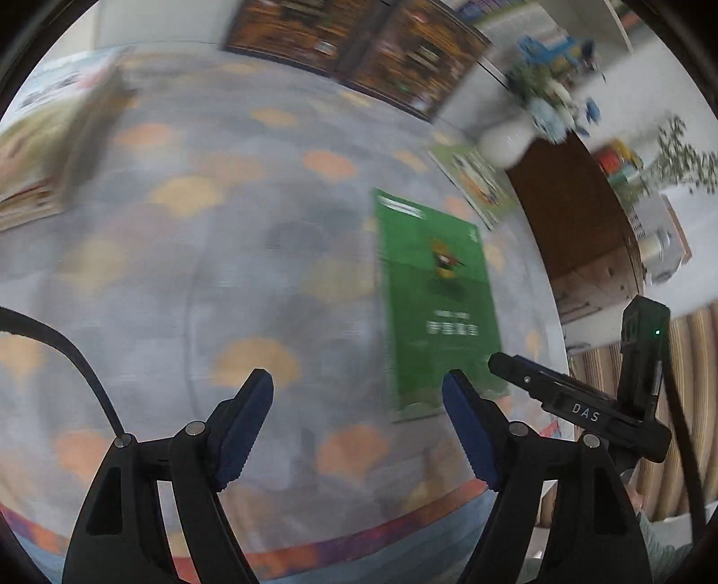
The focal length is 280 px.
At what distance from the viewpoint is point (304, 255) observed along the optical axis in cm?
21.0

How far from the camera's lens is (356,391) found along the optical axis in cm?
19.5

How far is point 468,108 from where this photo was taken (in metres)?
0.47

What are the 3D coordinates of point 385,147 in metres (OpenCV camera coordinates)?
(0.040, -0.201, 0.323)

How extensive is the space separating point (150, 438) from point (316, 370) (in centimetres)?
12.4

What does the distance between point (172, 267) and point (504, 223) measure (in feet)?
1.60

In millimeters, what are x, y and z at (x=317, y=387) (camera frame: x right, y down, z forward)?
(-26, 60, 182)

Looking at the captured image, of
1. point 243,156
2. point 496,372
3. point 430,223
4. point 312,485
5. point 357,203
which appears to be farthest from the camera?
point 430,223

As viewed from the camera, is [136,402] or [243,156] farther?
[243,156]

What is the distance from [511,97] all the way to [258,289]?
64.7cm

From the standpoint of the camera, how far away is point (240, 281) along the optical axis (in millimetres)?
179

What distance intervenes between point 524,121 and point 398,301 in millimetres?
497

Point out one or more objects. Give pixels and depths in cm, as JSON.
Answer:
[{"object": "patterned tablecloth", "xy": [189, 279], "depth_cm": 16.1}]

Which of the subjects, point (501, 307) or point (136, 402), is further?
point (501, 307)

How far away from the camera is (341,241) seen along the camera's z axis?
233 millimetres

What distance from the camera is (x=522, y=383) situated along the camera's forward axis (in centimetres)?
17.0

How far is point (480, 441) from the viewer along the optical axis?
71mm

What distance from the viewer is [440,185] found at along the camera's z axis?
35.2 cm
